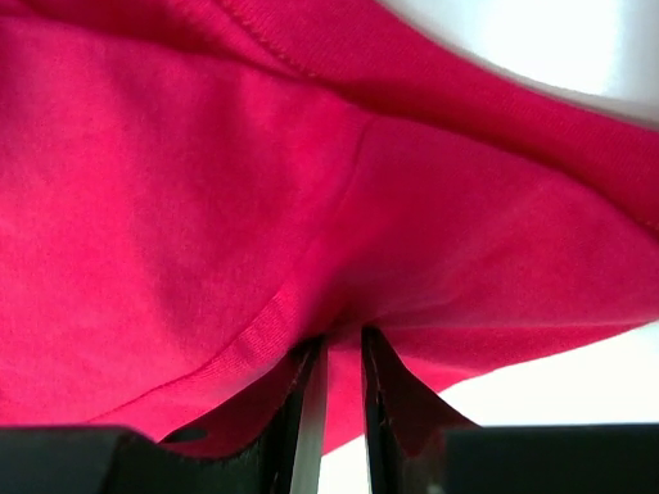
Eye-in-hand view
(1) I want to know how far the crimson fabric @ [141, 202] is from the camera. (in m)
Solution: 0.121
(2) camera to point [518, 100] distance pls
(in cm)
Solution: 10.7
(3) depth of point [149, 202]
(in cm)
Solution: 12.1
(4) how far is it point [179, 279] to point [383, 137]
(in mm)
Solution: 63
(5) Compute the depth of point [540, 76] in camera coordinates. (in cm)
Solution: 10.4
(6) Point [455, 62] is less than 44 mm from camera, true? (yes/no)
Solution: No
